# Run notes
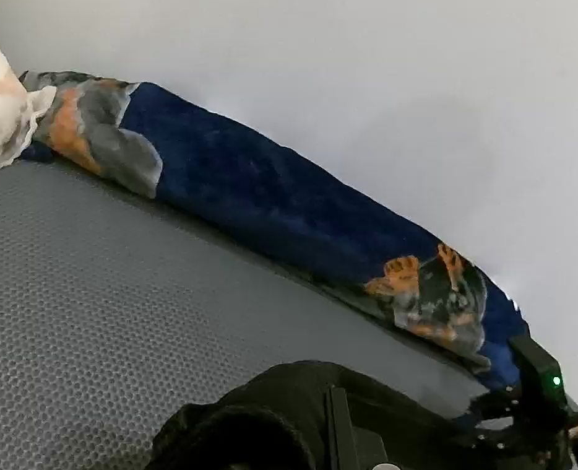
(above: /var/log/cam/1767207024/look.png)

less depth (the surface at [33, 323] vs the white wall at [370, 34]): surface at [33, 323]
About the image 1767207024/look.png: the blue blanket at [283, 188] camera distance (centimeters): 37.4
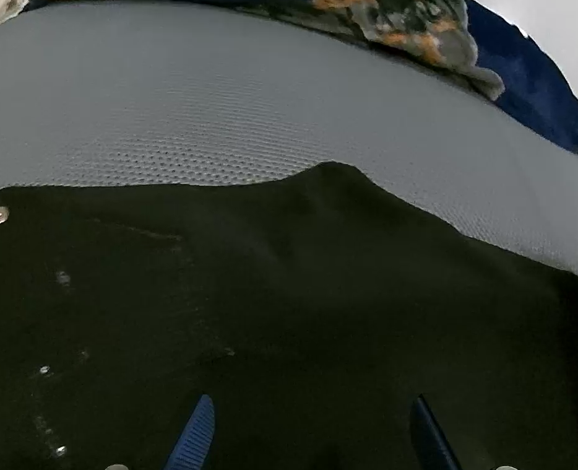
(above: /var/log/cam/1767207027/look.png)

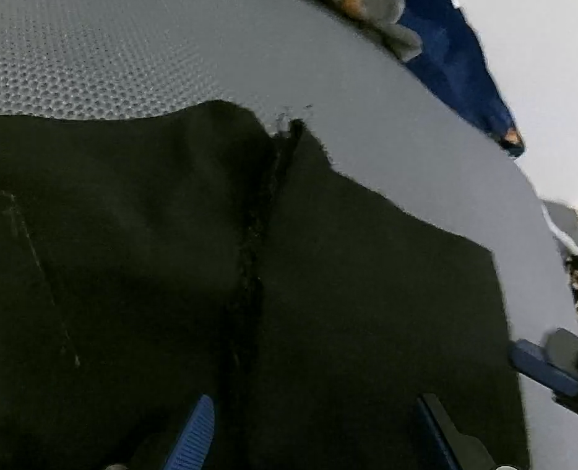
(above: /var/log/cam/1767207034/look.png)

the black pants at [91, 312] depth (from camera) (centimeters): 11.5
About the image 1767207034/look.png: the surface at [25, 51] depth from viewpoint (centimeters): 15.5
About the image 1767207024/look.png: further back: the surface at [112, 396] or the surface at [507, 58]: surface at [507, 58]
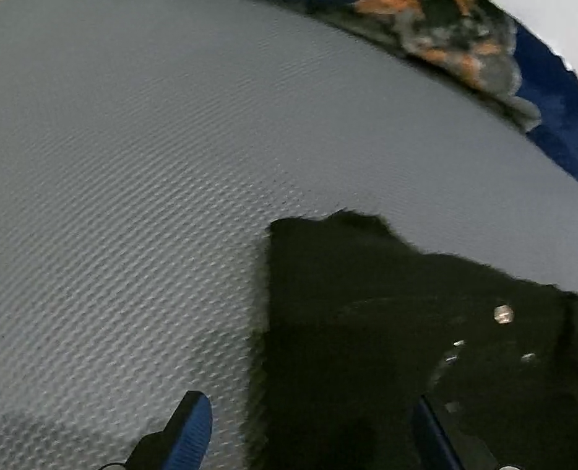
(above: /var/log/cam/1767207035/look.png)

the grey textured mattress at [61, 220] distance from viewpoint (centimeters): 18.6
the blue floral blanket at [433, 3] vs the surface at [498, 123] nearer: blue floral blanket at [433, 3]
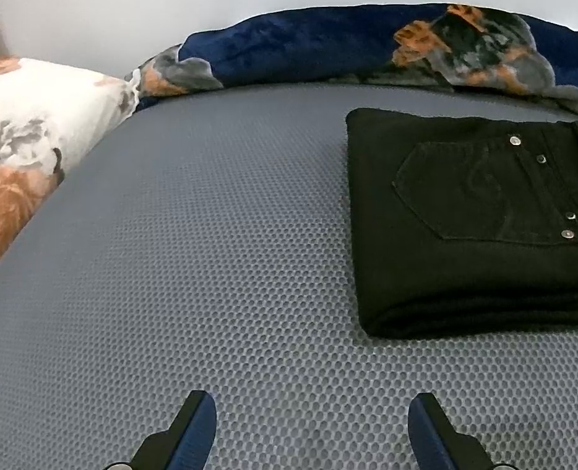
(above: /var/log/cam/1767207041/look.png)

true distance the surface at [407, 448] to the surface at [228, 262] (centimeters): 17.7
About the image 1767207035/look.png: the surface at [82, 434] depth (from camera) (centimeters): 13.3
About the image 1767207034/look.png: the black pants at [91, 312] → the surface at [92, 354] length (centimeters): 1.4
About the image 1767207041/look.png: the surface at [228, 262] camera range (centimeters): 27.9
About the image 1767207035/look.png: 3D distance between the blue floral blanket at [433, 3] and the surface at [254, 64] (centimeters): 23.5
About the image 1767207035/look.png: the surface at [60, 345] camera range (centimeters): 15.3
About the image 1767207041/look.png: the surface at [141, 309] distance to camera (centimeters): 25.9
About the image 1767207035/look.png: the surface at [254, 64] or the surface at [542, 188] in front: surface at [254, 64]
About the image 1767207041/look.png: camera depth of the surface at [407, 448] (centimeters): 16.7
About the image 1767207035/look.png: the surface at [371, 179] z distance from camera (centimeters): 27.4
